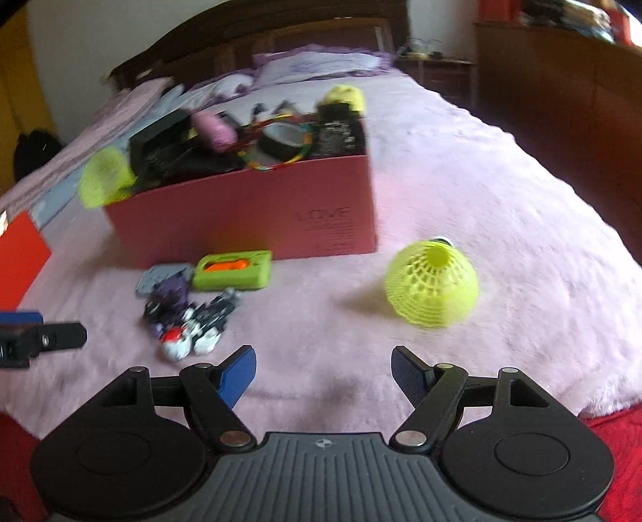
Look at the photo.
**how far between the point at (171, 230) and the box @ (257, 217)
[cm]**
9.4 centimetres.

**The point at (216, 112) to the point at (289, 176), how far (cm)?**
108.8 centimetres.

**Is the point at (171, 230) nearer to the point the photo was taken from than the point at (257, 347)? Answer yes or no.**
No.

**Given the point at (289, 176) and the point at (493, 96), return the one closer to the camera.**
The point at (289, 176).

**Which one is more in the foreground, the point at (455, 190) or the box @ (257, 217)?**
The box @ (257, 217).

**What's the 3D distance the point at (549, 280) to the point at (493, 96) (cm)?**
181.2 centimetres.

